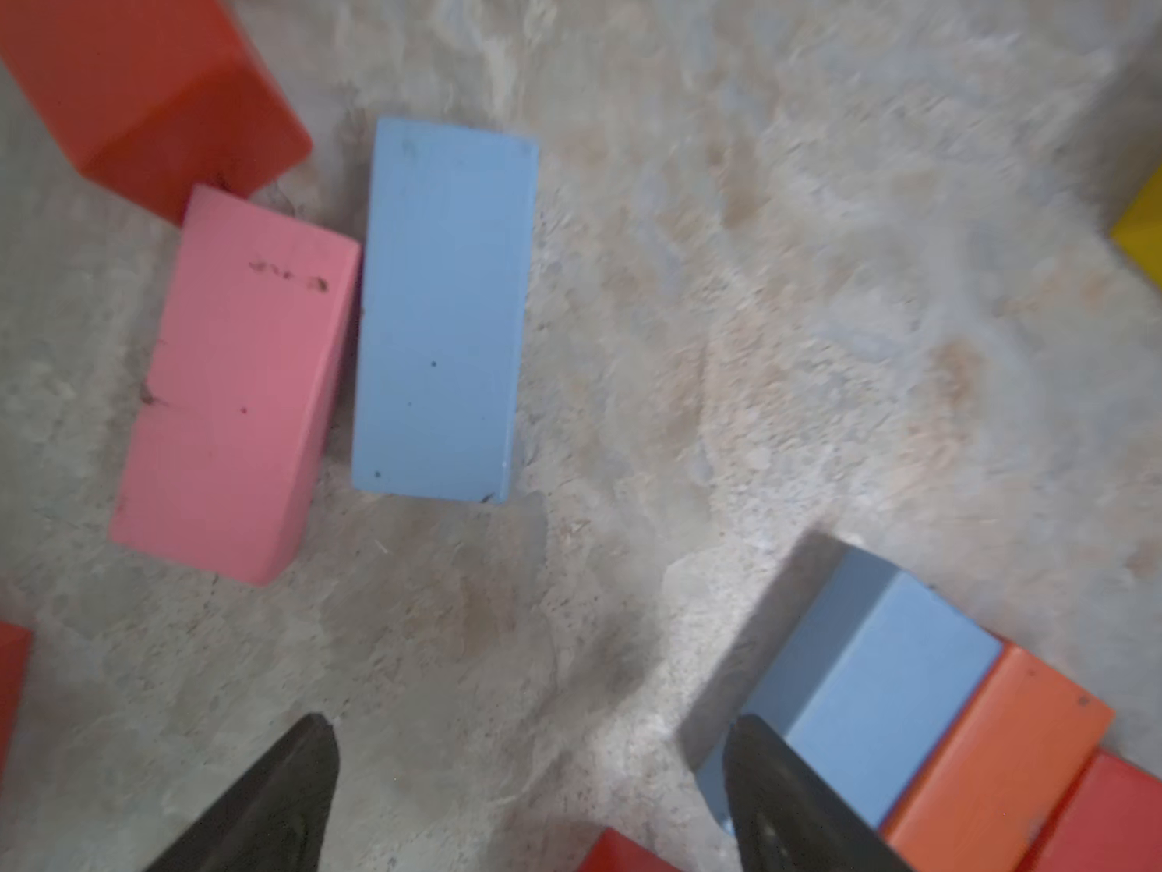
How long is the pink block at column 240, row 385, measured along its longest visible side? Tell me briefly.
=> Around 2.3 inches, longest side.
